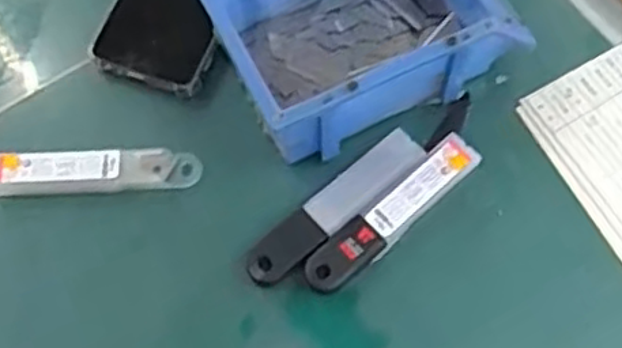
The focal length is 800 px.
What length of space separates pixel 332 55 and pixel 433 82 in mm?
72

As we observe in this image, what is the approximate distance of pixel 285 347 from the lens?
0.457 metres

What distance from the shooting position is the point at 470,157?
0.484m

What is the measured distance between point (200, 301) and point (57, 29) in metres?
0.213

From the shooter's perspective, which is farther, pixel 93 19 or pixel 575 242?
pixel 93 19

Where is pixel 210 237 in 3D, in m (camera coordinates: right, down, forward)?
(-0.060, 0.038, 0.481)

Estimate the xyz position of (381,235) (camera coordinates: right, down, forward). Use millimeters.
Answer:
(42, 36, 469)

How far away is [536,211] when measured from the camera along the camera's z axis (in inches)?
19.39

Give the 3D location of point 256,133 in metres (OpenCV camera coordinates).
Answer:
(-0.035, -0.025, 0.508)

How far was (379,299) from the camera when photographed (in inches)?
18.39

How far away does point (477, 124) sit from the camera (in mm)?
507

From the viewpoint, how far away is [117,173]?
489 millimetres

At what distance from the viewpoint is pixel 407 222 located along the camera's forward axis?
0.476 m

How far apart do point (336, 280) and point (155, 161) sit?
0.135m

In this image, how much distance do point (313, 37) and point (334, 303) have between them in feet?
0.576

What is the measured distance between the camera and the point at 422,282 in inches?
18.58

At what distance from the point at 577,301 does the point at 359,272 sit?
0.428 ft

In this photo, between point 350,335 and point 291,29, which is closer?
point 350,335

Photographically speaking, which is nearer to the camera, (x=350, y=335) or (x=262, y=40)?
(x=350, y=335)

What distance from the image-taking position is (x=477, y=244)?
1.593 ft
